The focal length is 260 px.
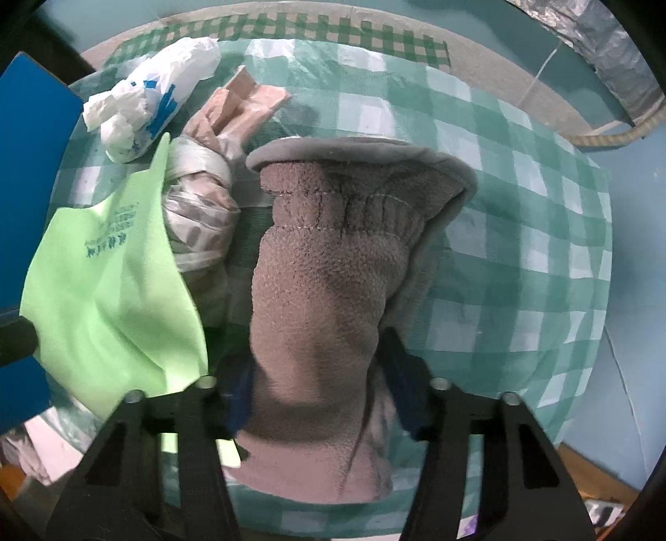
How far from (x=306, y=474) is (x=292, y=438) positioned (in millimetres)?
29

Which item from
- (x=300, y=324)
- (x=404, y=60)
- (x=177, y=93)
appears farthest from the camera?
(x=404, y=60)

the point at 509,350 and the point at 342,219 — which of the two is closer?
the point at 342,219

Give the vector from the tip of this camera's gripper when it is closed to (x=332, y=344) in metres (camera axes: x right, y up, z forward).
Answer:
(0.002, 0.011, -0.046)

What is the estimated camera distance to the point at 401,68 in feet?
0.442

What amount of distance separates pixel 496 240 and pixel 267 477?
196mm

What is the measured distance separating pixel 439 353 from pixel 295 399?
0.092 meters

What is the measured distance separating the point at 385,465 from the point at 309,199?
146mm

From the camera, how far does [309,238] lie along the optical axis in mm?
82

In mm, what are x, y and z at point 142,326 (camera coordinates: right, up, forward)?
(-75, -24, 86)

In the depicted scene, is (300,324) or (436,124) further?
(436,124)

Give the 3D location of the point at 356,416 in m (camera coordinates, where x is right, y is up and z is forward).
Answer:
(0.015, -0.065, 0.099)

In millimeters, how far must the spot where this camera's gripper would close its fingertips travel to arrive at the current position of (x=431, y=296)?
64

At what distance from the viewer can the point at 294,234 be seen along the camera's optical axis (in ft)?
0.274

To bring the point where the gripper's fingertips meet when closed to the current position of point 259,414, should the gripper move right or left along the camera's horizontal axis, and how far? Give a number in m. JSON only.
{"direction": "left", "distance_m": 0.027}

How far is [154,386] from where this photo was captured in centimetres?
9.6

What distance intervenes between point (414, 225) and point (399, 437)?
130 mm

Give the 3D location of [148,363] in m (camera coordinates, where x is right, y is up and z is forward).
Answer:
(-0.084, -0.045, 0.096)

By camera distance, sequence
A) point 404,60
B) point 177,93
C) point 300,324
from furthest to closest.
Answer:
point 404,60 → point 177,93 → point 300,324

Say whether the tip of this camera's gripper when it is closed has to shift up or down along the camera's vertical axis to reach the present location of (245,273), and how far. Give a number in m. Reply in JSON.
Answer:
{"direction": "up", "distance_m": 0.034}

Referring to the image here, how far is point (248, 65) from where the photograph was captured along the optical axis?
0.130 m

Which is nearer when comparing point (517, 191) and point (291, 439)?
point (291, 439)

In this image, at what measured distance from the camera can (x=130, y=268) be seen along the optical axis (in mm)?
82

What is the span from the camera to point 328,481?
0.310 feet

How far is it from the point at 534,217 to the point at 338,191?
0.162 metres

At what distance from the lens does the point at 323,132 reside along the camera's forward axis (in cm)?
13.3

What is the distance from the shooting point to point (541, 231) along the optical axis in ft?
0.453
